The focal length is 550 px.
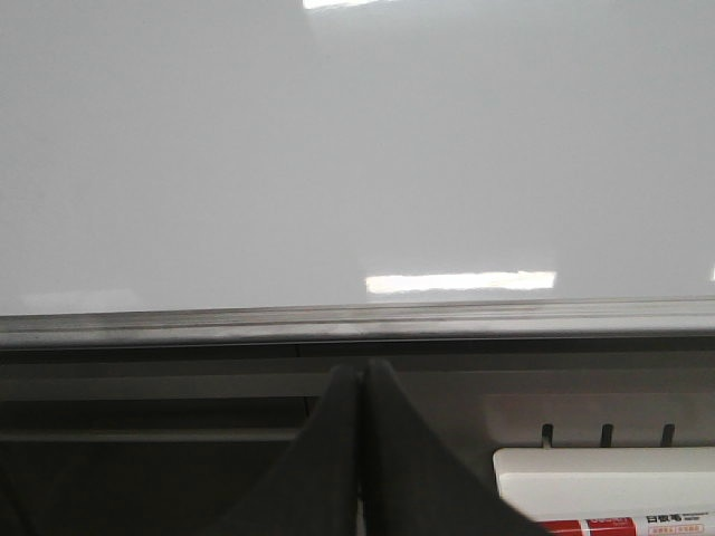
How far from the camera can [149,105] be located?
34.8cm

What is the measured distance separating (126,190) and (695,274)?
1.107ft

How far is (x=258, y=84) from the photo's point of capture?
0.34m

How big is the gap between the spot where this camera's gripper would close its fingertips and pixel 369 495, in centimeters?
2.3

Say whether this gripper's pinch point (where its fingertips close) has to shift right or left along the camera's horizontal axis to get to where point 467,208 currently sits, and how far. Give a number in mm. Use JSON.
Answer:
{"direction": "right", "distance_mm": 60}

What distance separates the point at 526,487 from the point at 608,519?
0.05m

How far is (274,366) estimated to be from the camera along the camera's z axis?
1.150ft

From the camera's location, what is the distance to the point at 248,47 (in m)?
0.34

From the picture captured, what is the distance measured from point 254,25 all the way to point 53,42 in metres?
0.14

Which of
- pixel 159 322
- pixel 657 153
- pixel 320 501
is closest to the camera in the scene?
pixel 320 501

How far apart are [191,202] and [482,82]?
0.19 m

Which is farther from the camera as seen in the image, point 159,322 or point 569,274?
point 159,322

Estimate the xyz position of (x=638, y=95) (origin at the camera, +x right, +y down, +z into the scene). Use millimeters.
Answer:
(153, -89, 305)

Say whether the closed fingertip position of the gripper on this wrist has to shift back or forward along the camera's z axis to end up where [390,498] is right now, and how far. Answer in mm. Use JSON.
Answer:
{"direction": "back", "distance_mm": 49}

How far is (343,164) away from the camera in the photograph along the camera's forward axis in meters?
0.33

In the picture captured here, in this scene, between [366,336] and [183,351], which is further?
[183,351]

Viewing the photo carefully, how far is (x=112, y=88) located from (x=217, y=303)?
154 mm

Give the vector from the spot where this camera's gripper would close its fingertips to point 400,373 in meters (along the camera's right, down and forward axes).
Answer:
(0.024, 0.043, 0.233)

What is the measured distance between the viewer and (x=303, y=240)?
0.33m

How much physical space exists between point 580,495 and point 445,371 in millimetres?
129

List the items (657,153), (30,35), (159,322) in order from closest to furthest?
(657,153) → (159,322) → (30,35)

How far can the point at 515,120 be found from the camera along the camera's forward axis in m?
0.31

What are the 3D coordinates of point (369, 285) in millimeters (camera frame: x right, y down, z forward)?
(4, 17, 323)

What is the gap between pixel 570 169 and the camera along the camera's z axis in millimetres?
309

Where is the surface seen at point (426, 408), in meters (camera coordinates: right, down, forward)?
(0.045, 0.106, 0.383)

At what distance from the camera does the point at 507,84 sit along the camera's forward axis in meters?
0.32

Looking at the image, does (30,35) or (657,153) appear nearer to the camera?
(657,153)
